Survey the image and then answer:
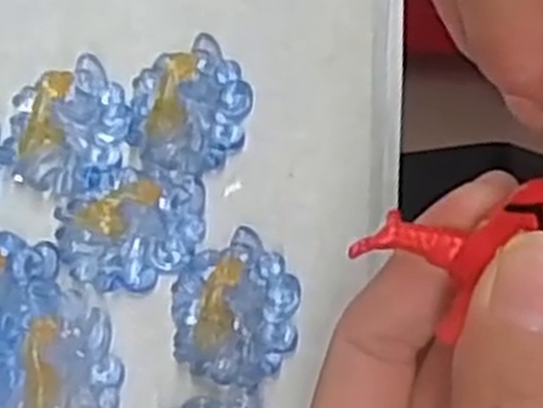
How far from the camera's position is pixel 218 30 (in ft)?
0.853

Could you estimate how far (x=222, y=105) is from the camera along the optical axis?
0.250 metres

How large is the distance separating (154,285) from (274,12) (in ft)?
0.281

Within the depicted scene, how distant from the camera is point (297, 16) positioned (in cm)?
26.2

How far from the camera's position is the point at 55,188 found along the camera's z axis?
0.236 meters

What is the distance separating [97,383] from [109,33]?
97 mm

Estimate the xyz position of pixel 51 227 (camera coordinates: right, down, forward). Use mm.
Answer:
(-56, 6, 233)

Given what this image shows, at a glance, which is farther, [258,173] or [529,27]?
[258,173]

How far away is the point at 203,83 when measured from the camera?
0.250 m

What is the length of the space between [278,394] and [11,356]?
2.51 inches

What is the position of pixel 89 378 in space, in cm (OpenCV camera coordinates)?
(-4.4, 4.2, 21.9)

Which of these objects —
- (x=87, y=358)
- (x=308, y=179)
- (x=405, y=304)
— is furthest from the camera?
(x=308, y=179)

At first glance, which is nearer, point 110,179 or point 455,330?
point 455,330

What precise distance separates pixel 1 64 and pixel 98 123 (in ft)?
0.108

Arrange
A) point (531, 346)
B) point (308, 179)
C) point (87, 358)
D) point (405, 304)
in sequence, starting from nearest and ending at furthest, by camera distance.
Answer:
1. point (531, 346)
2. point (405, 304)
3. point (87, 358)
4. point (308, 179)

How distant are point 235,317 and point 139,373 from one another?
0.027 metres

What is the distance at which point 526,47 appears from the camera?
147 mm

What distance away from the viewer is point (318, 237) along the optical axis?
0.236 metres

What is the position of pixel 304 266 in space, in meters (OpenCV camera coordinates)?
(0.008, 0.016, 0.234)

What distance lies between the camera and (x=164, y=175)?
0.781 feet

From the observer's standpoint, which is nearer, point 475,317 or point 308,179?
point 475,317

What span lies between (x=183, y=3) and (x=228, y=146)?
0.046m

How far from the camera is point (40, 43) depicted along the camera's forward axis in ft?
0.841
